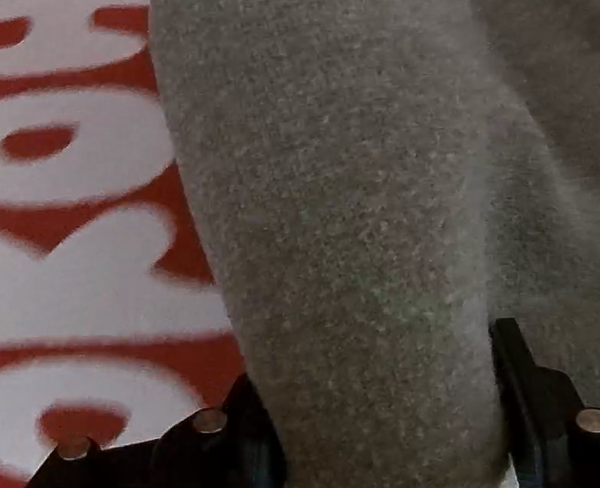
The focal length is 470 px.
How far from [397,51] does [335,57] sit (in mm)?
16

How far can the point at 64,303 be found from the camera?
0.657 feet

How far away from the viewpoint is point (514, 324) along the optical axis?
0.103 meters

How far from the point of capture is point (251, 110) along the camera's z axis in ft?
0.319

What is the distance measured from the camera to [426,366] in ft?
0.280

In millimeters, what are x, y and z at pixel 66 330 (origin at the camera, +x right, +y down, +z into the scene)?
(-110, 41, 198)

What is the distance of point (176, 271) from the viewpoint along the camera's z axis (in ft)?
0.704

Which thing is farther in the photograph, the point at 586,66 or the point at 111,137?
the point at 111,137

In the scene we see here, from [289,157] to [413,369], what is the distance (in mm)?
48

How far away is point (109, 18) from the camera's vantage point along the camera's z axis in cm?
24.3

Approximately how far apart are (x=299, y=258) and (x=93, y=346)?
0.500 ft

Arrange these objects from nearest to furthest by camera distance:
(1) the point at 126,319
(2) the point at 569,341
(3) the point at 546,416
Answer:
(3) the point at 546,416, (2) the point at 569,341, (1) the point at 126,319

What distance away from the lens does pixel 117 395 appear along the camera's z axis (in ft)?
0.654

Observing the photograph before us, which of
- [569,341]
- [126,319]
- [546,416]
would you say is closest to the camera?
[546,416]

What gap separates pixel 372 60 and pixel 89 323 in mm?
172

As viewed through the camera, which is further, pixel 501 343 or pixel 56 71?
pixel 56 71

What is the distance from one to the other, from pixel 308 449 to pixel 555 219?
0.089 meters

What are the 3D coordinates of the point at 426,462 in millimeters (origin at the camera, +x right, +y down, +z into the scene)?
(22, 43, 81)

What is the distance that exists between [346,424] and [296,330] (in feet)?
0.067

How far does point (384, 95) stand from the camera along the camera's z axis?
3.85 inches

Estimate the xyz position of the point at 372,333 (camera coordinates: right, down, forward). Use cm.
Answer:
(1.3, 1.7, 8.6)

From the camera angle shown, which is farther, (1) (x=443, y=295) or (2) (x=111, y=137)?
(2) (x=111, y=137)

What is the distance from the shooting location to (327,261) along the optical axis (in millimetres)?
90
